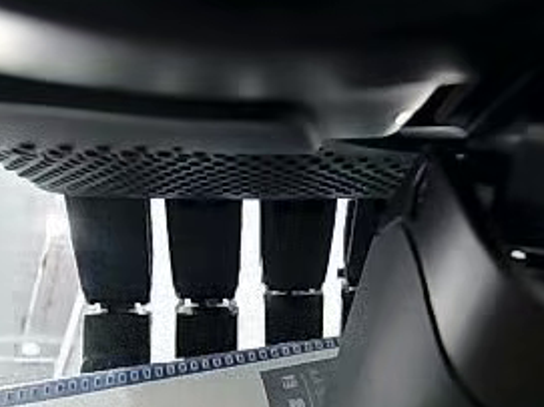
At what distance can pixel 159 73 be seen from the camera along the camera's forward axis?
0.188ft

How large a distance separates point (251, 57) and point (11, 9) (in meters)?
0.02

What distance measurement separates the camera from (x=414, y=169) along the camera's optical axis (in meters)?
0.06

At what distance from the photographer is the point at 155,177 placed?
92 millimetres

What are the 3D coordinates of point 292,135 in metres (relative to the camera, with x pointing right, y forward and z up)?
(0.002, 0.062, 0.006)

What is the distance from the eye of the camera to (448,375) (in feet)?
0.17

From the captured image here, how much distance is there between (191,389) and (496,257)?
0.07 metres

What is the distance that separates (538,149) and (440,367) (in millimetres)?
21

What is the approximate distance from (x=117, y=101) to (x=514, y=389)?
0.145 ft

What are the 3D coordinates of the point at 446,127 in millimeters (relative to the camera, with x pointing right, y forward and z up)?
(17, 63, 7)

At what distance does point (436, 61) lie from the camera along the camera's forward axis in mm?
55

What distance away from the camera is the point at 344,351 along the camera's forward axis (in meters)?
0.07

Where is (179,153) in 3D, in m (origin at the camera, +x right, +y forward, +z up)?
(-0.011, 0.074, 0.006)

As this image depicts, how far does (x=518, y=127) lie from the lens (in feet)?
0.18

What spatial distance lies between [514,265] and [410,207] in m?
0.01

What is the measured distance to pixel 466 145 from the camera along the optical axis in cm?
6.0

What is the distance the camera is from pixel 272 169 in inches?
3.40
